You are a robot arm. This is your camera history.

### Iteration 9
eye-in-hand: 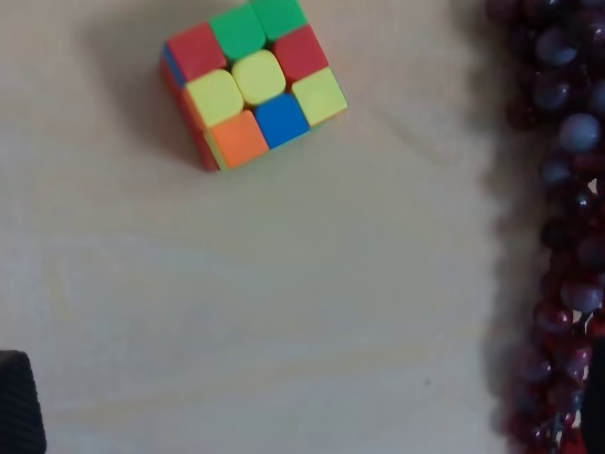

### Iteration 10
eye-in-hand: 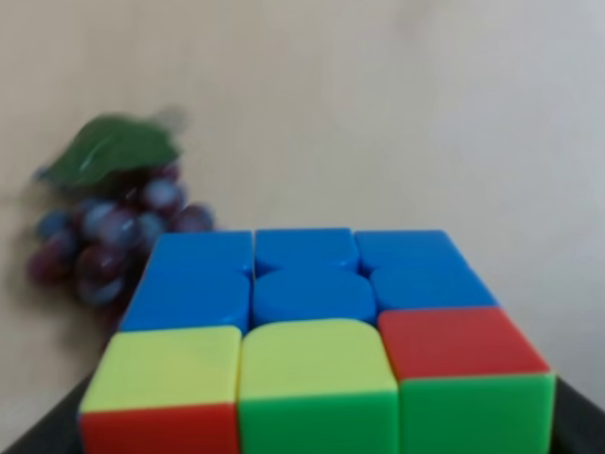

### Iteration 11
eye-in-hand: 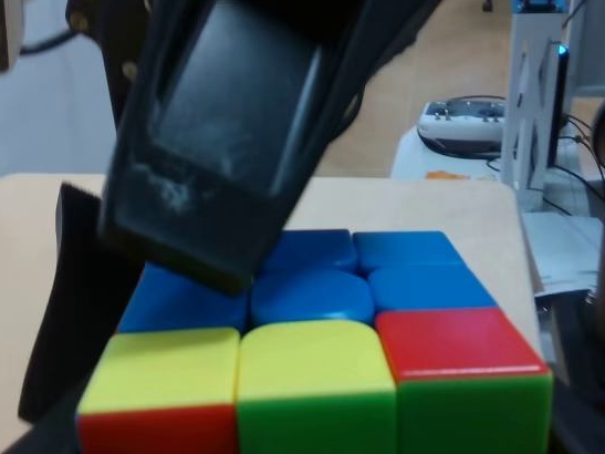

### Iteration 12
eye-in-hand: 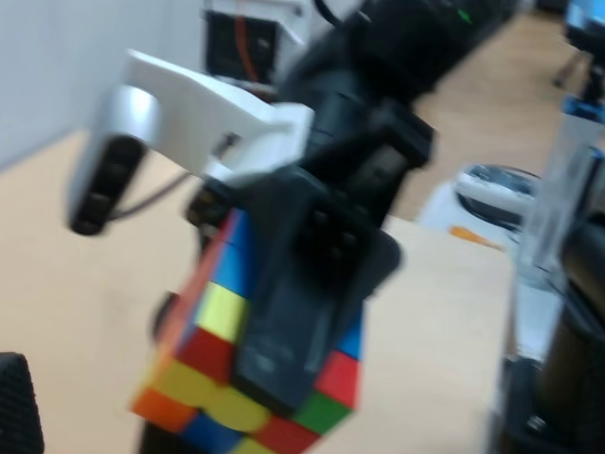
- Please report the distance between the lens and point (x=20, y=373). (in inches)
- 4.4 in
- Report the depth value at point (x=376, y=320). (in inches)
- 25.1 in
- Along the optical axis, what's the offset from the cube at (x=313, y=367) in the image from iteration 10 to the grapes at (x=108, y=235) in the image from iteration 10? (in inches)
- 8.9 in
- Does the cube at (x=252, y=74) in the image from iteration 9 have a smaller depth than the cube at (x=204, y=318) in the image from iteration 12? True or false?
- False
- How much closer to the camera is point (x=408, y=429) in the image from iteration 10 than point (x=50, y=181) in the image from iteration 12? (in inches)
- 26.6 in
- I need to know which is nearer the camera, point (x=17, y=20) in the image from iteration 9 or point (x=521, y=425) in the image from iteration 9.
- Point (x=17, y=20) in the image from iteration 9
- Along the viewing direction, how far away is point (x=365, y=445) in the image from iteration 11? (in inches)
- 2.8 in
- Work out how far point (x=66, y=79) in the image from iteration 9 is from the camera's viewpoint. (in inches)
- 11.6 in
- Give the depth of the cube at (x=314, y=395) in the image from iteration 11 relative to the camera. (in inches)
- 2.8 in
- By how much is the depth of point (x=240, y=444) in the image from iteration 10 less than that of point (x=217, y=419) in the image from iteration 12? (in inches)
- 4.7 in
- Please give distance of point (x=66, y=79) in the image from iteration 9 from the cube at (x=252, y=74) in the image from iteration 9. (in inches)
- 3.5 in
